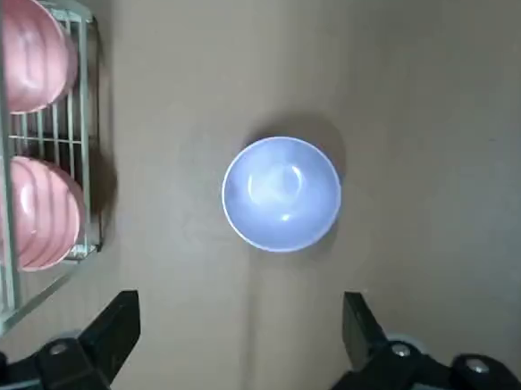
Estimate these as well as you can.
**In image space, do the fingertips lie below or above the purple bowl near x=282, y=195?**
Below.

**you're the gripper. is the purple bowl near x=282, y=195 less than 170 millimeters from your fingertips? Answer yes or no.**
No.

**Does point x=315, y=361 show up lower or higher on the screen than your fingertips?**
Lower.

